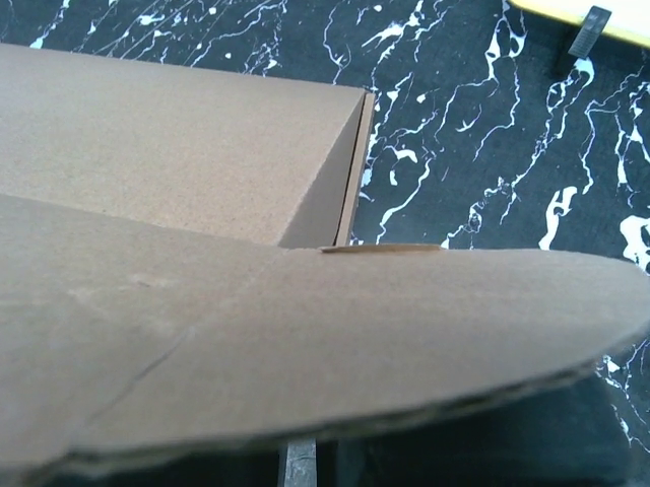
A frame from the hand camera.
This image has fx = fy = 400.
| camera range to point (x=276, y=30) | 31.9 centimetres |
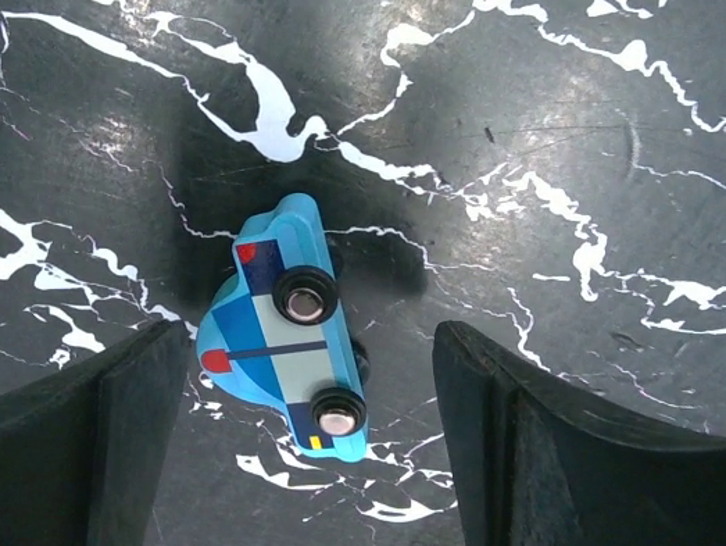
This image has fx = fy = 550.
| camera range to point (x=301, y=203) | 13.8 centimetres |
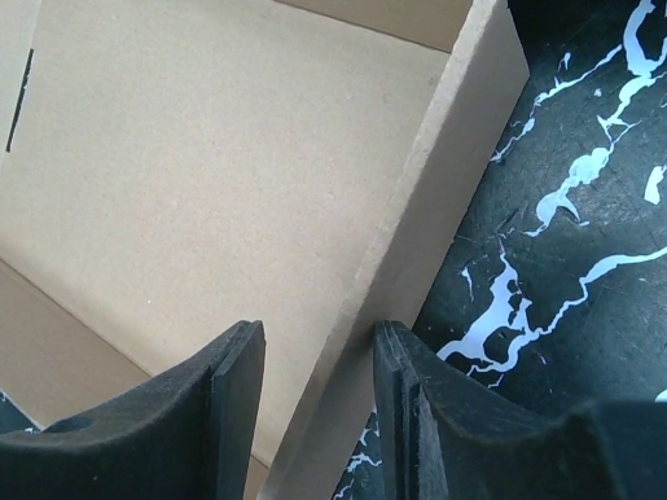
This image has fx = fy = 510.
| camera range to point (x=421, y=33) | 17.3 centimetres |
